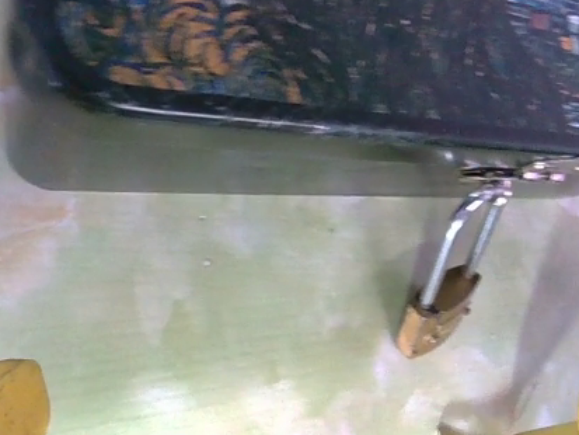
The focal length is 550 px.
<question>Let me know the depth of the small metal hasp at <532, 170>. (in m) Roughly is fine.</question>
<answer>roughly 0.13 m</answer>
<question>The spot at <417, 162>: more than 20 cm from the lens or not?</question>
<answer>no</answer>
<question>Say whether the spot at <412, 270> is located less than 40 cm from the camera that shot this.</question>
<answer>yes</answer>
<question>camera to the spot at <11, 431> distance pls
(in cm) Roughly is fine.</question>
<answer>roughly 9 cm</answer>
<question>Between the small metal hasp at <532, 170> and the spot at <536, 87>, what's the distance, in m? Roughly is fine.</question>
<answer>roughly 0.02 m</answer>
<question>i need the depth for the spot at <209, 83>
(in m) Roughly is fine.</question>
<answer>roughly 0.08 m</answer>
